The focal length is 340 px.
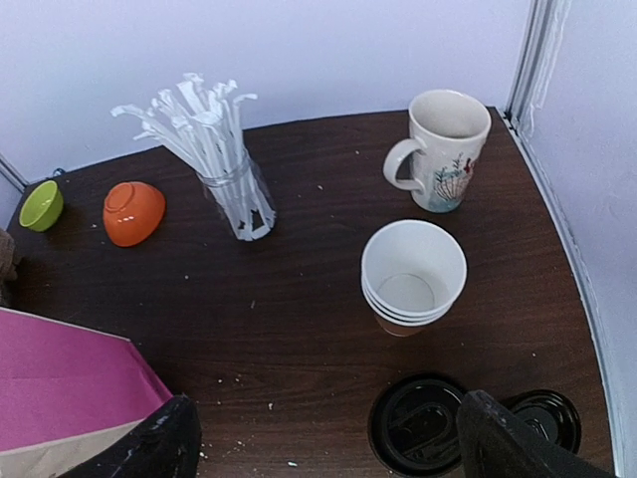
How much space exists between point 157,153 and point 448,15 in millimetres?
565

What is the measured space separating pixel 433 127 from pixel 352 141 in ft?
0.556

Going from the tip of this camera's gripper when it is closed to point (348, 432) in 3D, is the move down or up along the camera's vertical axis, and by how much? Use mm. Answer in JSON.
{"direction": "down", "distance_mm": 147}

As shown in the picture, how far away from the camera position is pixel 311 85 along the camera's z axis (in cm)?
52.4

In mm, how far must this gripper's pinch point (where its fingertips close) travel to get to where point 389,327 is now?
239

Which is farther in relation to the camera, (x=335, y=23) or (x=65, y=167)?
(x=65, y=167)

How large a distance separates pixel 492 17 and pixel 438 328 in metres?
0.461

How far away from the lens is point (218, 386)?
34.9 centimetres

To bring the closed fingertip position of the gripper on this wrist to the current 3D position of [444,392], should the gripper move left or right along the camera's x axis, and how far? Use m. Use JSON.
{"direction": "right", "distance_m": 0.090}

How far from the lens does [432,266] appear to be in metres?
0.276

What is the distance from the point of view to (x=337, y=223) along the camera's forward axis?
44.4 cm

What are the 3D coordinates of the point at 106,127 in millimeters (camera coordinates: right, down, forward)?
(-436, -219, 562)

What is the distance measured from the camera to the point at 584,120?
0.360m

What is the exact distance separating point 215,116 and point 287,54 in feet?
0.911

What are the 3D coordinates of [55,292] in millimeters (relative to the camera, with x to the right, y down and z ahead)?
(-462, 97, 450)

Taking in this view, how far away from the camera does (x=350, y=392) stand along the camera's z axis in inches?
12.99

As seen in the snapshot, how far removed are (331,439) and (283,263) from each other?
220 millimetres

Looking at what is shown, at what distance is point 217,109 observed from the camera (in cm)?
26.3

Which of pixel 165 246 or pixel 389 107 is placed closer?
pixel 165 246

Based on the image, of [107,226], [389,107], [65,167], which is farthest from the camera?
[65,167]

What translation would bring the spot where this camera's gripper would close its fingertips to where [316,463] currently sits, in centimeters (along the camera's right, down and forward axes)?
(-0.9, 17.9, 20.1)

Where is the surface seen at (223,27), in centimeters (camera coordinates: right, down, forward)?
(-14.9, -31.3, 42.5)

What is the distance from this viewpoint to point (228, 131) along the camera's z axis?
0.297m

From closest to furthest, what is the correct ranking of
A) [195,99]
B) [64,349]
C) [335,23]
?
[64,349], [195,99], [335,23]

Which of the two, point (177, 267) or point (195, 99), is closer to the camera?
point (195, 99)

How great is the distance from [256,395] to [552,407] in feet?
0.991

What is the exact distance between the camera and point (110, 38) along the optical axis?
40.8cm
